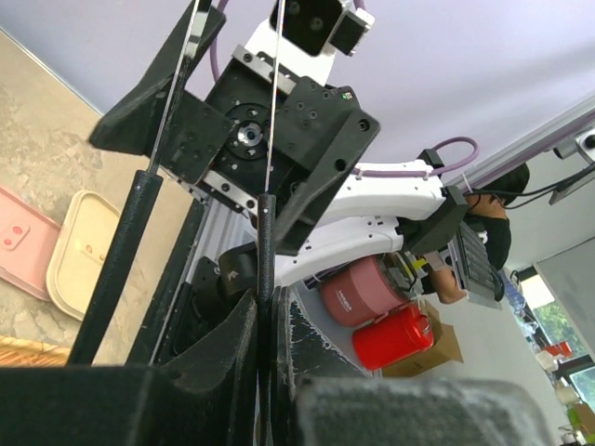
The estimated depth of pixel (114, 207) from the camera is 60.7 centimetres.
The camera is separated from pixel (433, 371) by 242.2 centimetres.
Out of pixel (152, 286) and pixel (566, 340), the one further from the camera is pixel (566, 340).
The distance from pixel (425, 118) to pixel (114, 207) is 56.2 centimetres.
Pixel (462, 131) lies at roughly 75.8 centimetres from the camera.
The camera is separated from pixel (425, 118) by 74.4 centimetres.
